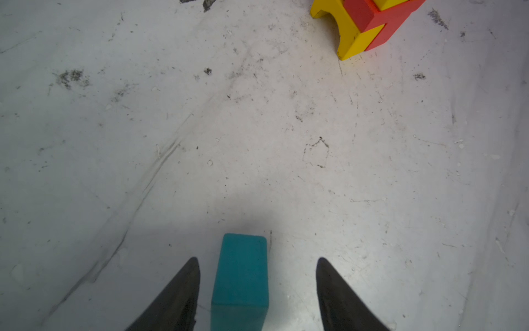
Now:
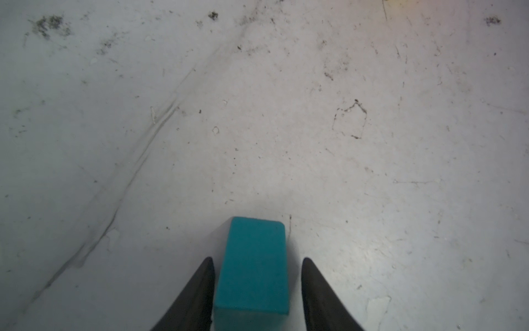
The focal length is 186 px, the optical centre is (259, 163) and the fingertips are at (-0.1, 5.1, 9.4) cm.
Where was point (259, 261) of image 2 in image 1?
[245, 267]
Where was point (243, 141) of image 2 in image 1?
[232, 171]
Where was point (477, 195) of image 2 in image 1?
[413, 209]
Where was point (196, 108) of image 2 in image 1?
[194, 145]
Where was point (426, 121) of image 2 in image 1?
[373, 153]
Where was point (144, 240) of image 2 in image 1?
[149, 256]
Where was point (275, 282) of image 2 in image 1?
[259, 283]
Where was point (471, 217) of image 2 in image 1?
[410, 227]
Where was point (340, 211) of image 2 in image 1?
[310, 226]
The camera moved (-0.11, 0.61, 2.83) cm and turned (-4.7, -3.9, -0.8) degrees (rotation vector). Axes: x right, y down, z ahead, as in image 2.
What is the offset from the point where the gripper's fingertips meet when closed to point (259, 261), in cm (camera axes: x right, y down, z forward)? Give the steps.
In image 1: (245, 267)
Lens distortion: small
Without the rotation = (245, 267) rotated by (4.7, 3.9, 0.8) degrees = (257, 247)
Shift in y = 247 − 261 = -14 px
Pixels from centre = 247 − 163 = 84 px
Depth = (focal length × move down − pixels from centre × move ahead) / shift = (186 × 0.61 − 84 × 2.83) / (-14) = (113.46 − 237.72) / (-14) = -124.26 / (-14) = 8.9 cm
Right of the camera ≈ 0.0 cm
Down from the camera ≈ 4.4 cm
Offset = (right, down, depth) − fingertips = (0.0, 4.4, 8.9) − (-0.1, 5.1, 9.4) = (0.1, -0.7, -0.5) cm
Would the fingertips close on that exact spot? yes
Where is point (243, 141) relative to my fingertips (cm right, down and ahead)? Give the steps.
In image 1: (232, 171)
Lens distortion: small, but non-square pixels can throw off triangulation
Depth by eye ≈ 11.1 cm
Right of the camera = (x − centre x) × depth / focal length = (243 − 259) × 11.1 / 186 = -1.0 cm
Down from the camera = (y − centre y) × depth / focal length = (141 − 163) × 11.1 / 186 = -1.3 cm
Offset = (right, down, depth) − fingertips = (-1.0, -1.3, 11.1) − (-0.1, 5.1, 9.4) = (-0.9, -6.4, 1.7) cm
Would the fingertips close on that exact spot? no
